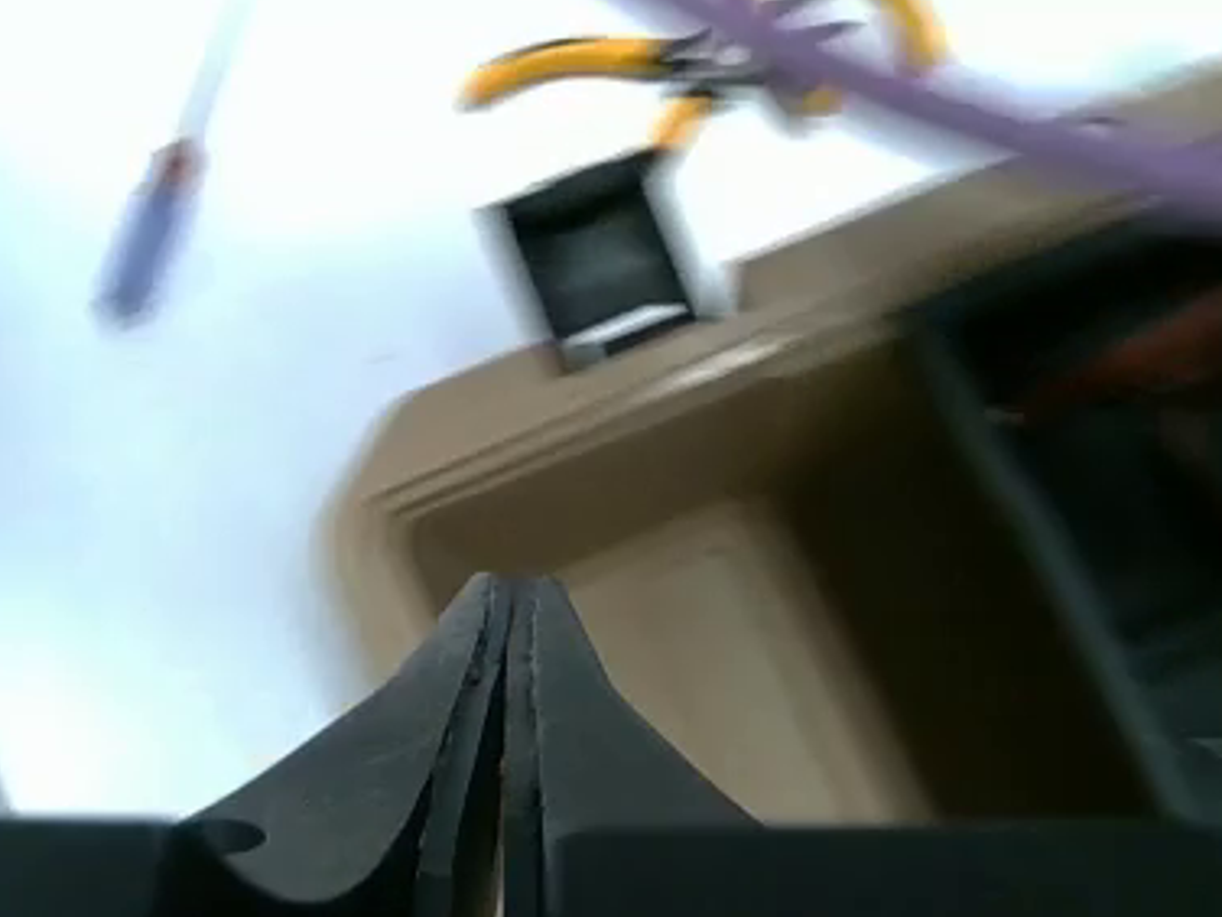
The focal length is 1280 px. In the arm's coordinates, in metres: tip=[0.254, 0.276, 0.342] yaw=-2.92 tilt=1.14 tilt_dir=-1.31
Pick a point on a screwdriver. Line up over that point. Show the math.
Screwdriver: at (160, 206)
Spot straight below the gripper: (617, 731)
Offset right in the picture: about -0.187 m
Offset up in the picture: about 0.207 m
Picture right, in the arm's axes = (cos(yaw), sin(yaw)) = (cos(-2.92), sin(-2.92)) = (-0.976, -0.220)
Picture up, in the arm's axes = (-sin(yaw), cos(yaw)) = (0.220, -0.976)
Move = offset right * picture right + offset up * picture up = -0.187 * (-0.976, -0.220) + 0.207 * (0.220, -0.976) = (0.228, -0.161) m
Goal = tip + move = (0.254, 0.276) + (0.228, -0.161) = (0.482, 0.115) m
Length of the move = sqrt(0.228^2 + (-0.161)^2) = 0.279 m
Lined up before the move (within 0.02 m)? 0.279 >= 0.02, so no
